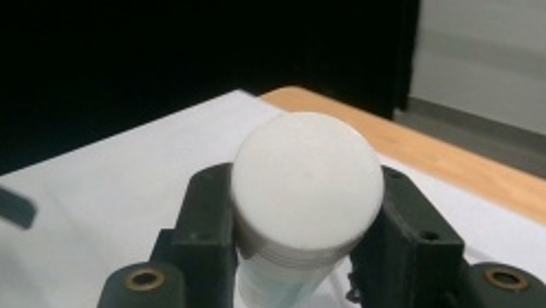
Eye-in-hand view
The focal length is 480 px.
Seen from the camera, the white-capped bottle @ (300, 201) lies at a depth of 0.08 m.
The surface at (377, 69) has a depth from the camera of 1.53 m.
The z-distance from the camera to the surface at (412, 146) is 0.57 m.
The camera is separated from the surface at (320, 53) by 1.37 m.
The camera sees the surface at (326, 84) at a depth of 1.43 m.
